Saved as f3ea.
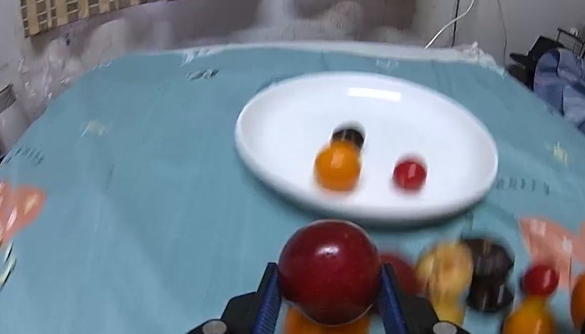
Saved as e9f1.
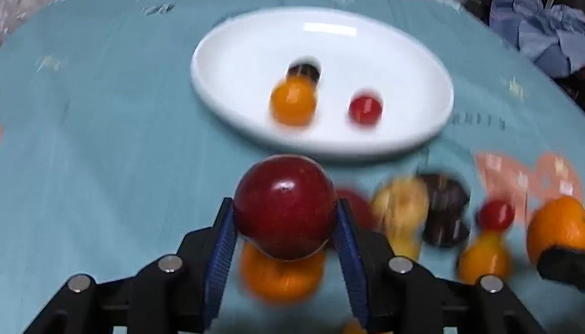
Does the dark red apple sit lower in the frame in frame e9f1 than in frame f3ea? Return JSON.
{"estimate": "no"}
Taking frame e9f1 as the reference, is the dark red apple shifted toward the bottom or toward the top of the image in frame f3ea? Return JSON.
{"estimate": "toward the bottom"}
